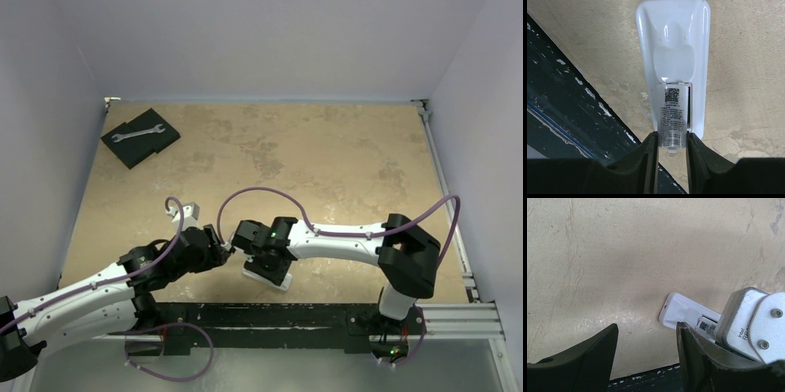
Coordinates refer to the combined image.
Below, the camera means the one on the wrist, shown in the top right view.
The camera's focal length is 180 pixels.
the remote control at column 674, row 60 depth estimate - 11.8 cm
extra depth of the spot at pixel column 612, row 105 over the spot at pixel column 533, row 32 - 3.8 cm
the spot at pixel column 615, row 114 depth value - 18.7 cm
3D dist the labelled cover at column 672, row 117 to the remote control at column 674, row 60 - 4.5 cm
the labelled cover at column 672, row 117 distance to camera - 13.8 cm
